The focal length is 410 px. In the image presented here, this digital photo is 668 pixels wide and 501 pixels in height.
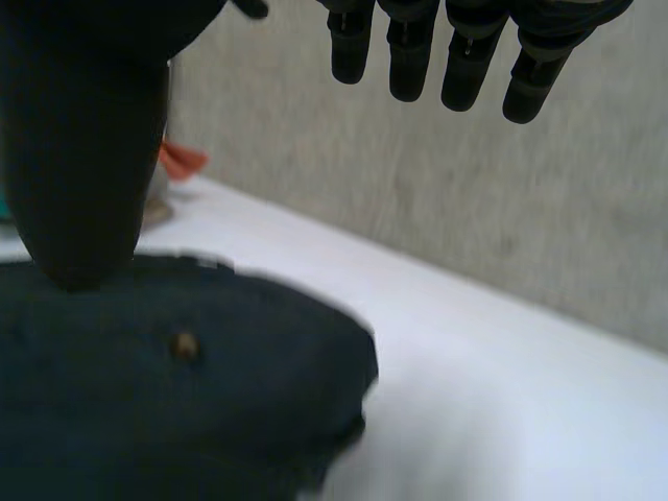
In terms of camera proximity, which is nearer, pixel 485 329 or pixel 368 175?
pixel 485 329

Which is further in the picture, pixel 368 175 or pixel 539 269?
pixel 368 175

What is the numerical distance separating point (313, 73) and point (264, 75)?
0.378 feet

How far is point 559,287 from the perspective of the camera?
58.3 cm

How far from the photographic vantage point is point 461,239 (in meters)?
0.645

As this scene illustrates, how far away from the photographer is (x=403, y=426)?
0.304 meters

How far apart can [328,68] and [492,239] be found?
1.309 ft

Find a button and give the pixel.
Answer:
(185, 346)

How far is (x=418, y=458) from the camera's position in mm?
277

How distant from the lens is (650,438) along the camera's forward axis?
1.156ft

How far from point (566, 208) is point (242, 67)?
2.089 feet

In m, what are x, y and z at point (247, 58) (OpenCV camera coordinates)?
(-0.162, -0.370, 0.804)

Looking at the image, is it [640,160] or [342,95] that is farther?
[342,95]

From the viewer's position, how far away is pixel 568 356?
471 mm

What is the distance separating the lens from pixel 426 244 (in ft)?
2.228

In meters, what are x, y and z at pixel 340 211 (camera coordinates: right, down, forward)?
(0.019, -0.065, 0.755)

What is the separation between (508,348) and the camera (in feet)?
1.500

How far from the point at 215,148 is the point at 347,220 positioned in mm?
356
